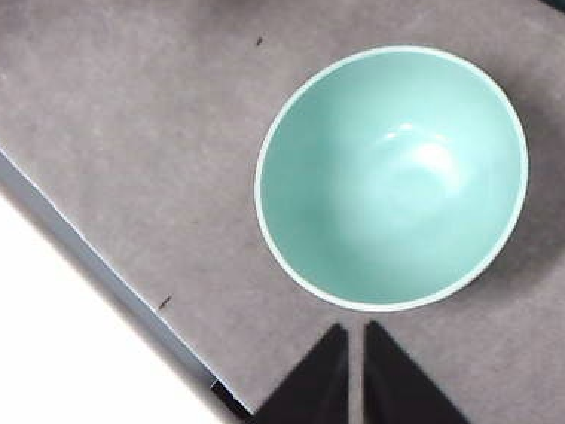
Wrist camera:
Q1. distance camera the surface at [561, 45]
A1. About 0.327 m.

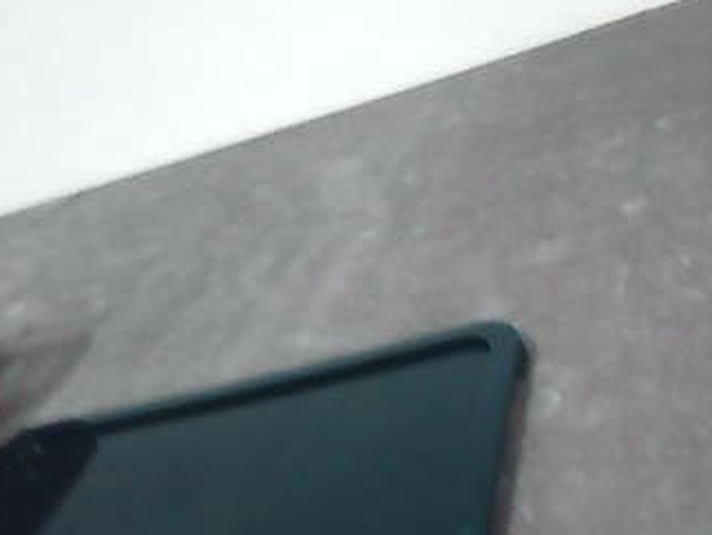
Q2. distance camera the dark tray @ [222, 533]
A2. About 0.370 m.

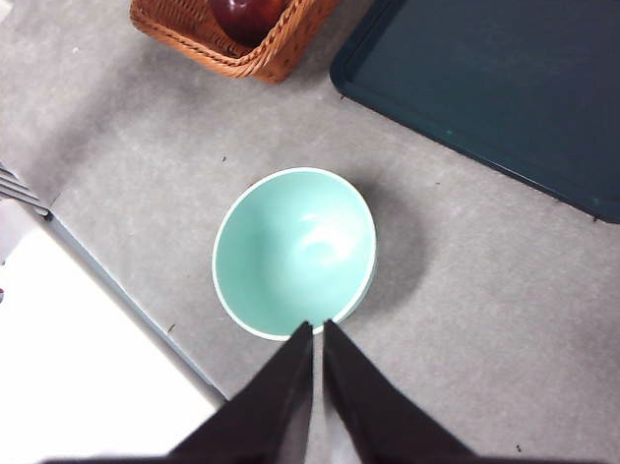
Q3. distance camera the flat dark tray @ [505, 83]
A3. About 0.331 m.

